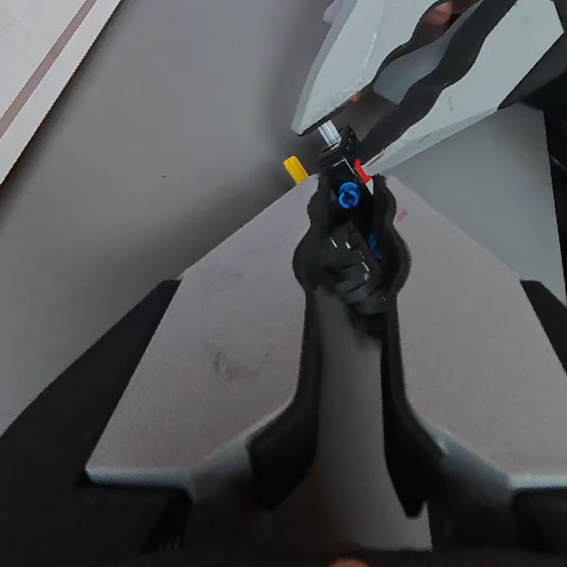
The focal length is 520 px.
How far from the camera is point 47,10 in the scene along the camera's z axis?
0.153 m

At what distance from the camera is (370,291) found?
0.508ft

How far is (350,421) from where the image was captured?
0.175 m

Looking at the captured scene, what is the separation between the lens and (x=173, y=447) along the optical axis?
0.238ft

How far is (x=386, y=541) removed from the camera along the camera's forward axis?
16.9cm

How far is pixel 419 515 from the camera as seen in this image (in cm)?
17.7

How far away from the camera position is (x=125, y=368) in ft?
0.276

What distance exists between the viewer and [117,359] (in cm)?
8.6

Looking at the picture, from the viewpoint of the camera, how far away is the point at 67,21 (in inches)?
6.10
